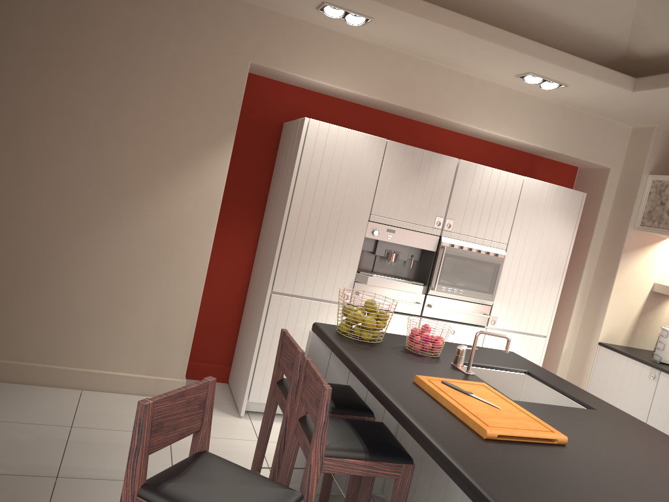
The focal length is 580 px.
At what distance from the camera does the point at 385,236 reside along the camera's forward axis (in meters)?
4.46

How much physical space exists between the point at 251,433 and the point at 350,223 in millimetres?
1674

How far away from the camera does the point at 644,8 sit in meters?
3.75

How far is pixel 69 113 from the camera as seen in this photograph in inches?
155

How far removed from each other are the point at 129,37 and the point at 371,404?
294 centimetres

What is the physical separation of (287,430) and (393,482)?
1.12 meters

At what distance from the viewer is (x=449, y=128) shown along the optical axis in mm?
5206

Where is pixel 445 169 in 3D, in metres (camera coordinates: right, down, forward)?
(0.87, -0.61, 4.53)

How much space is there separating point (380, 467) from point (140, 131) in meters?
2.88

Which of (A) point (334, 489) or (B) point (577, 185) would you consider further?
(B) point (577, 185)

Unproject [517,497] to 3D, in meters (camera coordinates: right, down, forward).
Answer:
(0.53, 0.72, 1.67)

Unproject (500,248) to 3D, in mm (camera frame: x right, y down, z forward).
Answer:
(1372, 4, 4780)

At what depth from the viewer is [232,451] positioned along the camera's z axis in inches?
149

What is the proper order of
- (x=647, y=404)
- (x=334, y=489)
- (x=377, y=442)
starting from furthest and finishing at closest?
(x=647, y=404)
(x=334, y=489)
(x=377, y=442)

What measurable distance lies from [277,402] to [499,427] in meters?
1.31

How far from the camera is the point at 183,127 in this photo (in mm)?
4180

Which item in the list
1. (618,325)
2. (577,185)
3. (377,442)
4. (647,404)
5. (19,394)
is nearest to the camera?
(377,442)

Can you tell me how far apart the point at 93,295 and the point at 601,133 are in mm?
4524

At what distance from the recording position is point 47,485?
2965mm

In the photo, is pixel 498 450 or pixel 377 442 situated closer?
pixel 498 450

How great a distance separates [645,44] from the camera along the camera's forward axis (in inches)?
163

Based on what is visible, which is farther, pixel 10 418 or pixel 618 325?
pixel 618 325

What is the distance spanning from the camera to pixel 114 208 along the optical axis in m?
4.12
